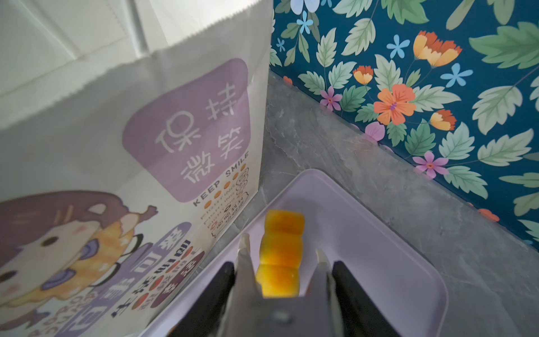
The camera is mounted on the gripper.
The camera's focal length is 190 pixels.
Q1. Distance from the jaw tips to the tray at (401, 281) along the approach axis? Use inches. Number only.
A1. 4.6

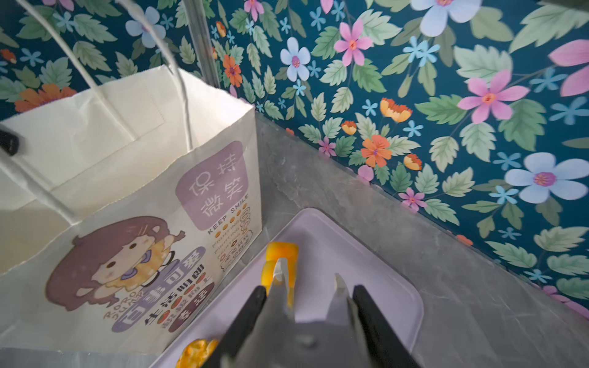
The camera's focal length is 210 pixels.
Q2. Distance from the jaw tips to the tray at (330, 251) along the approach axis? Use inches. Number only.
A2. 9.4

